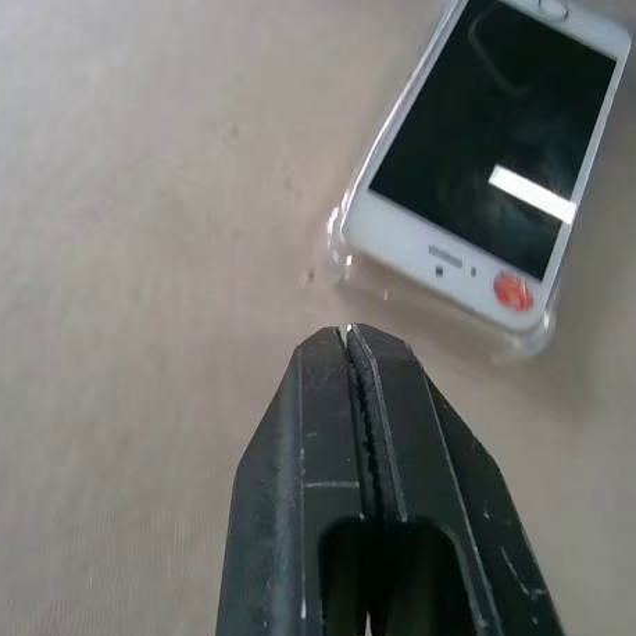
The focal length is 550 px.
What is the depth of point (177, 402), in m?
0.110
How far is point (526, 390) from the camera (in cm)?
13.1
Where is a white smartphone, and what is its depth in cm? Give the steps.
Location: (463, 199)
Opposite edges: (402, 92), (584, 189)
Size in the image = sqrt((584 - 402)**2 + (189 - 92)**2) = 206 px
Physical size ~ 5.6 cm
Distance from the camera = focal length * physical size / size in the image = 550 * 5.6 / 206 = 15.0 cm
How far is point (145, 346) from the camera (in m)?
0.114
